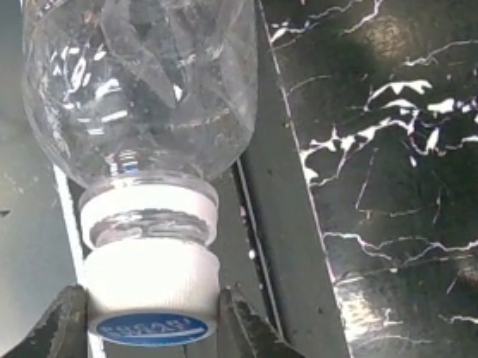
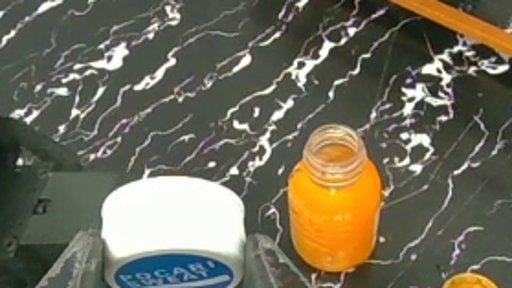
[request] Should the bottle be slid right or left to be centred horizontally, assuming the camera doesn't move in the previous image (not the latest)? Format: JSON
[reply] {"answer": "right"}
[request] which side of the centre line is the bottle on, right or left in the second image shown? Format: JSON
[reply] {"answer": "right"}
